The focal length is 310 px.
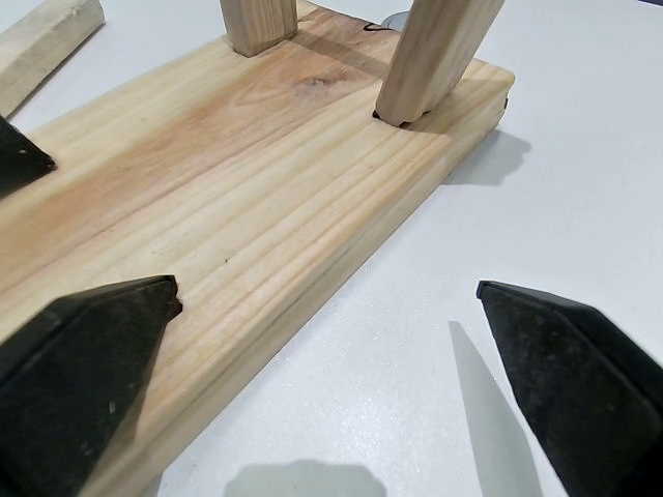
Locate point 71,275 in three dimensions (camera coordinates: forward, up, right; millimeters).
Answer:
(101, -3, -83)

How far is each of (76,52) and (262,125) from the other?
0.635 ft

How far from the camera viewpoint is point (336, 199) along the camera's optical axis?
0.370 feet

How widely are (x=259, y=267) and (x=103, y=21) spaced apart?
0.280m

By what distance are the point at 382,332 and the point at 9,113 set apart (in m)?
0.247

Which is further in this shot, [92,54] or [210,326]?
[92,54]

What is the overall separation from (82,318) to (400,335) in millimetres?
89

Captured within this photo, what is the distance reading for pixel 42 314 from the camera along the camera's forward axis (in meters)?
0.062

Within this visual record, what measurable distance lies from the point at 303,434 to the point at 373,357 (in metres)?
0.032

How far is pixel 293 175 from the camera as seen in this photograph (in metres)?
0.120

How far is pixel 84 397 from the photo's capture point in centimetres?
6.2

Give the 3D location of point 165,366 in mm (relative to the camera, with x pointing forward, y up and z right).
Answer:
(85, -27, -45)

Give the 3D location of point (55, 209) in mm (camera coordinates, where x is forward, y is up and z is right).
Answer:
(116, 21, -101)

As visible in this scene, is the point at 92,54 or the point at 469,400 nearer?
the point at 469,400

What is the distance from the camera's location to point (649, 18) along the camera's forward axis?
230 millimetres

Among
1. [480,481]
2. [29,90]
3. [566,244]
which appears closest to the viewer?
[480,481]

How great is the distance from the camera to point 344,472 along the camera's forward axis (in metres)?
0.090

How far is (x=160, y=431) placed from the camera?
78mm

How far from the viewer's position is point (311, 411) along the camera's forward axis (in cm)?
9.9

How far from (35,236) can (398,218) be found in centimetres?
13.3

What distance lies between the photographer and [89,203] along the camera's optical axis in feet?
0.383

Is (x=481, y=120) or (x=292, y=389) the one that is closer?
(x=292, y=389)

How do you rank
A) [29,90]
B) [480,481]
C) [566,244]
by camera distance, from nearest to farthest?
[480,481] < [566,244] < [29,90]
